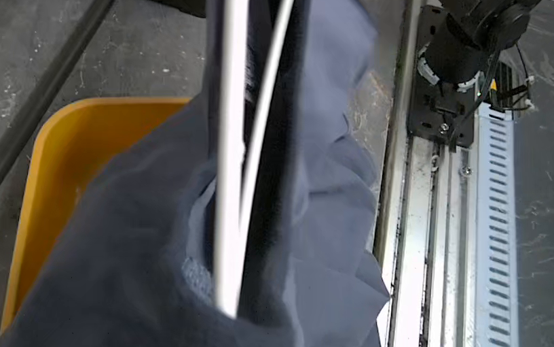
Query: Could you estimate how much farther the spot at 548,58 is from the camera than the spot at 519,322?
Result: 7.6 inches
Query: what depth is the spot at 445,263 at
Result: 18.3 inches
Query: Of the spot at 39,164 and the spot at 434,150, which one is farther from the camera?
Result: the spot at 434,150
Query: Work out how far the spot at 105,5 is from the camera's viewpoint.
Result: 20.2 inches
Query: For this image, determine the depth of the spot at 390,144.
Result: 20.8 inches
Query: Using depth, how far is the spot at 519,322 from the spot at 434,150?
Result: 7.1 inches
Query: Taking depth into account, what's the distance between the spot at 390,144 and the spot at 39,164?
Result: 14.3 inches
